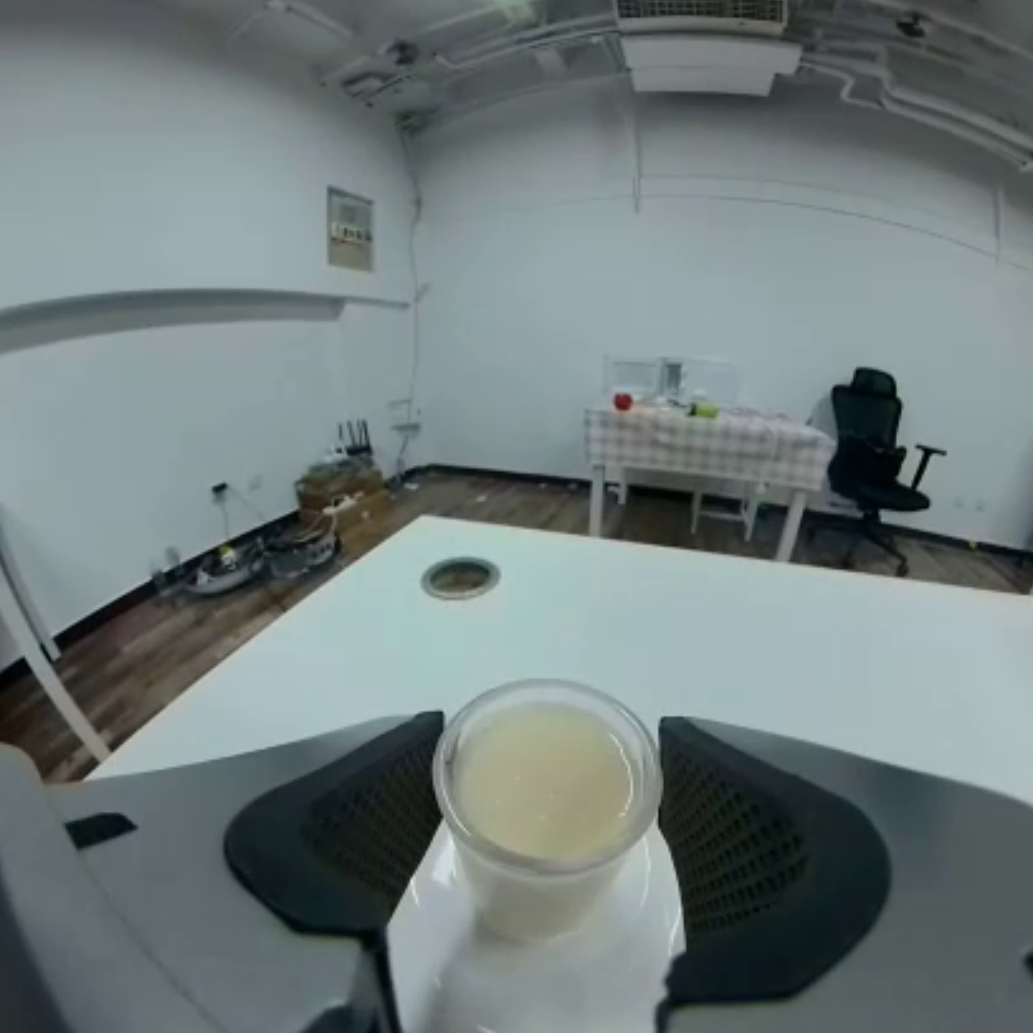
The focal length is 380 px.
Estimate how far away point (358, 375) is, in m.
2.288
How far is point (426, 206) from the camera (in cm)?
221.2
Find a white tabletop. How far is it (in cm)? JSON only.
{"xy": [824, 636], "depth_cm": 22.5}
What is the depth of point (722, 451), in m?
1.422
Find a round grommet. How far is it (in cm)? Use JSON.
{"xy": [462, 578], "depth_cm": 29.5}
